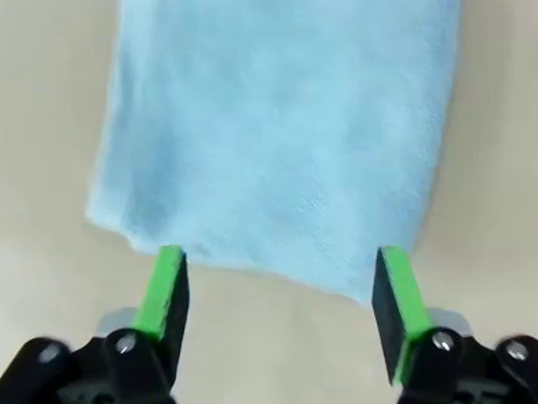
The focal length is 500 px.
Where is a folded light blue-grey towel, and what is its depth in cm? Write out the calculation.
Pixel: (281, 90)
Edge pixels: (111, 77), (442, 126)
Size in pixels = sqrt((442 - 111)**2 + (126 - 77)**2) = 335 px
Actual size ~ 18.0 cm
Depth = focal length * actual size / size in pixels = 500 * 18.0 / 335 = 26.9 cm
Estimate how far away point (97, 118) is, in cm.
28.5
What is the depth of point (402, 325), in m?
0.100
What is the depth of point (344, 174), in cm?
25.9
